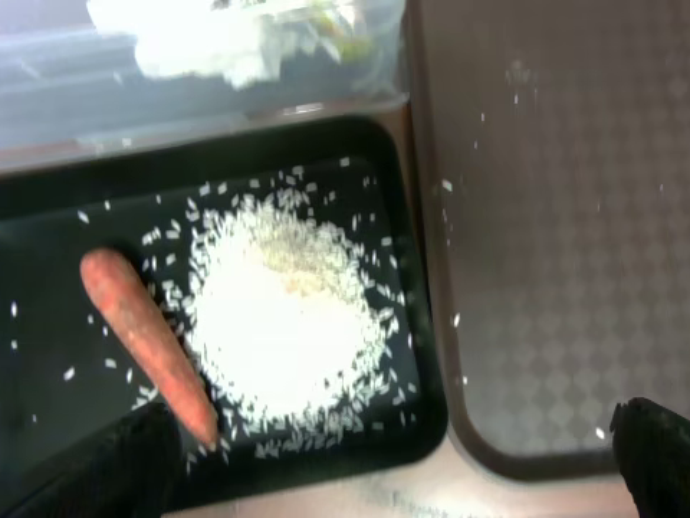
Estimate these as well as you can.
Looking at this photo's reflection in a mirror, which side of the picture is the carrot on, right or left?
Right
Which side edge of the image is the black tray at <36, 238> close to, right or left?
Left
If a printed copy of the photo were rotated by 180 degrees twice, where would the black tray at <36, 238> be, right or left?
Left
